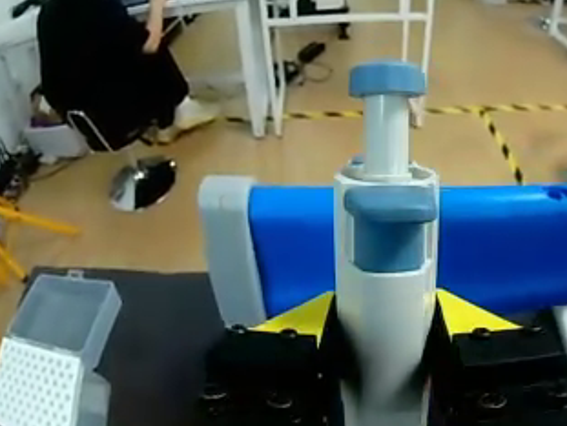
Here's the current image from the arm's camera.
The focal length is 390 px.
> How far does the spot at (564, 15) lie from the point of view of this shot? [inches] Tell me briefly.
The distance between the lens and the spot at (564, 15) is 112.0 inches.
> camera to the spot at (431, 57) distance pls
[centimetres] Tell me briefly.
The range from the camera to the spot at (431, 57) is 235.1 centimetres.
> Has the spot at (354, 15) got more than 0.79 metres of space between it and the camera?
yes
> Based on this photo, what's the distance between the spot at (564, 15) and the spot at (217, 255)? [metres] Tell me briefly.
Measured point to point, the spot at (564, 15) and the spot at (217, 255) are 4.430 metres apart.
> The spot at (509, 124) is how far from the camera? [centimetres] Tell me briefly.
The distance between the lens and the spot at (509, 124) is 176.5 centimetres.
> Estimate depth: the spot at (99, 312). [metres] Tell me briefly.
Along the camera's viewing axis, the spot at (99, 312) is 0.388 metres out.
